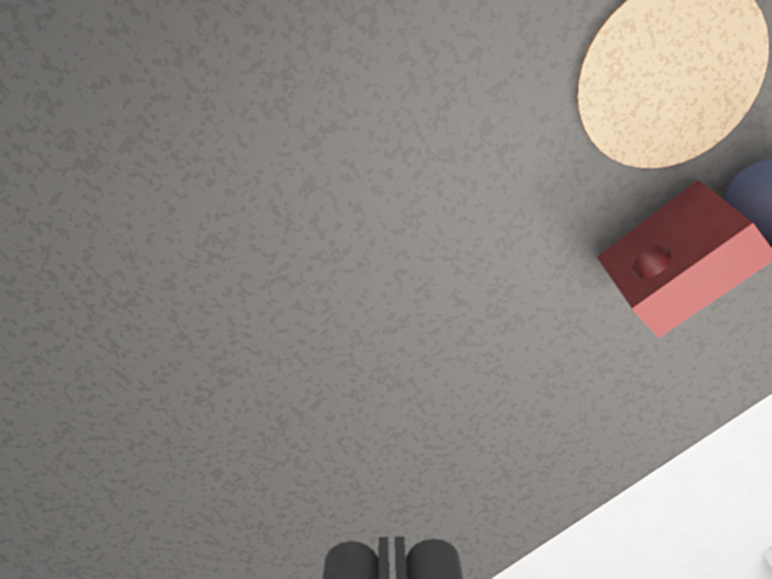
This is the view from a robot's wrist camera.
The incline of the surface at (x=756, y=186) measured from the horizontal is 88°.
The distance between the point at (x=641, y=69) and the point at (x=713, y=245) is 9.8 cm.
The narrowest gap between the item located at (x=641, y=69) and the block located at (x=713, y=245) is 1.7 cm.
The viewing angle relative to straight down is 32°.
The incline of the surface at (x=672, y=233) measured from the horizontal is 90°.
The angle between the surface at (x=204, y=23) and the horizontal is 0°.
